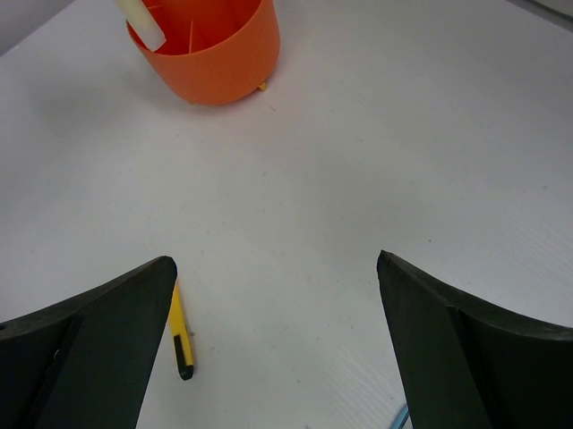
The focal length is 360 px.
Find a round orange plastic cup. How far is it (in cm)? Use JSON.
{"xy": [218, 55], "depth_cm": 32.3}
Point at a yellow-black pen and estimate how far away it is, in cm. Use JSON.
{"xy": [183, 353], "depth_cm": 31.3}
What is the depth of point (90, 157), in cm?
42.3
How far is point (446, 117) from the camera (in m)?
0.355
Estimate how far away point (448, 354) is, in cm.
8.5
